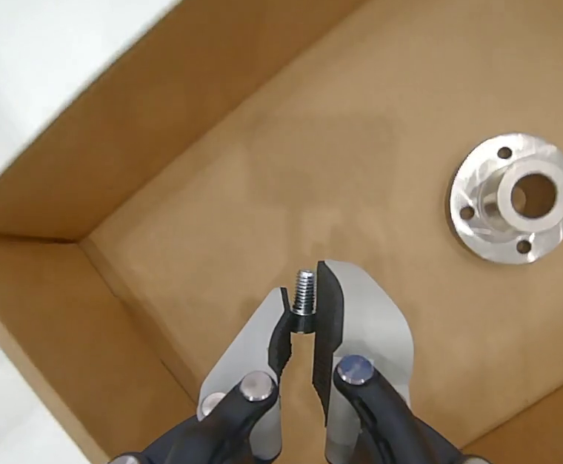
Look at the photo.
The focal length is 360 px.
[request] Compared with the surface at (146,458), is the surface at (205,267) closer to the camera? Yes or no?
[reply] No.
[request] Compared with the surface at (170,51), is the surface at (424,321) closer to the camera? Yes or no?
[reply] No.
[request] How far back from the lens is the surface at (355,15) in cm?
[reply] About 16 centimeters.
[request] Measure the straight-line distance from the surface at (516,27) to the surface at (450,168). Measure in cm.
[reply] About 7 centimeters.
